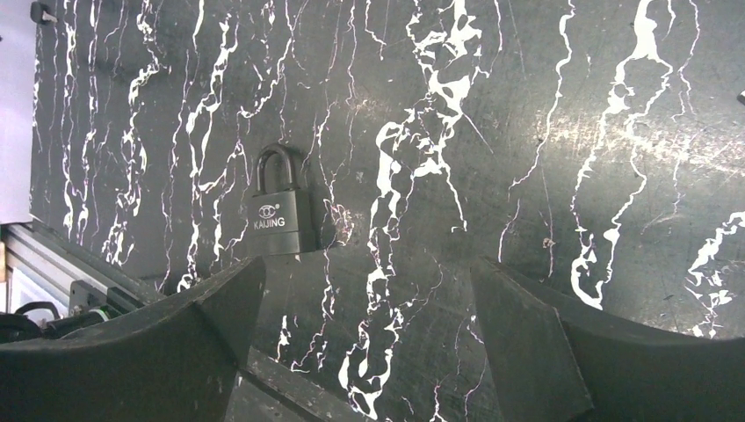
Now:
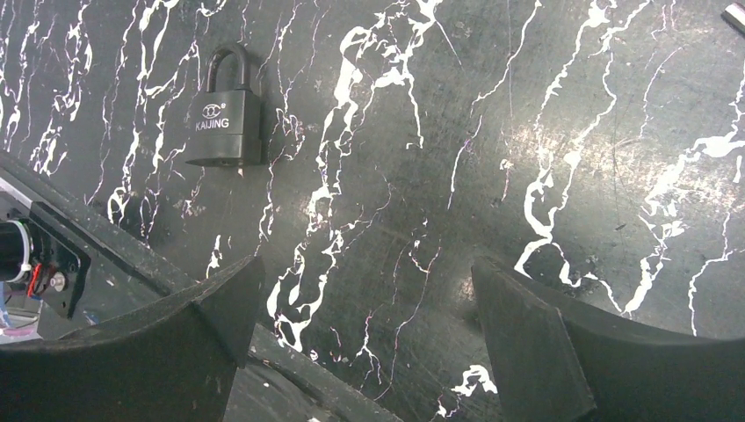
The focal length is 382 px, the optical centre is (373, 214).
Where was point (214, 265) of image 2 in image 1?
[284, 342]
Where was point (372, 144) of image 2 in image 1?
[418, 229]
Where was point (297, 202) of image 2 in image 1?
[355, 284]
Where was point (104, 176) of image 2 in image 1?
[171, 264]
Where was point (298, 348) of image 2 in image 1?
[373, 417]
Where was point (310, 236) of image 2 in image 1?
[371, 314]
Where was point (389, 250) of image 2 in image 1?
[448, 324]
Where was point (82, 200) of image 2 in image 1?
[153, 286]
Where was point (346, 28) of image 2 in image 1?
[379, 124]
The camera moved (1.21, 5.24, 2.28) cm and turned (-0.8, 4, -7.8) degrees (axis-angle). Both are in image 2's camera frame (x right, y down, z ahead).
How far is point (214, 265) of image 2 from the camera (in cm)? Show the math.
In image 1: (284, 342)
Lens distortion: small
Corrected for the turn = (284, 342) rotated by (0.8, -4, 7.8) degrees = (239, 323)
Disparity in y = 323 - 265 = 58 px
Pixels from centre = 323 - 214 = 109 px
Depth = (focal length · move down - pixels from centre · move ahead) / disparity = (382 · 5.24 - 109 · 2.28) / 58 = (2001.68 - 248.52) / 58 = 1753.16 / 58 = 30.2 cm
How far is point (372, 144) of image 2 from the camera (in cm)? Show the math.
In image 1: (418, 229)
Lens distortion: small
Corrected for the turn = (418, 229) rotated by (0.8, -4, 7.8) degrees = (389, 228)
Disparity in y = 228 - 144 = 84 px
Pixels from centre = 228 - 214 = 14 px
Depth = (focal length · move down - pixels from centre · move ahead) / disparity = (382 · 5.24 - 14 · 2.28) / 84 = (2001.68 - 31.92) / 84 = 1969.76 / 84 = 23.4 cm
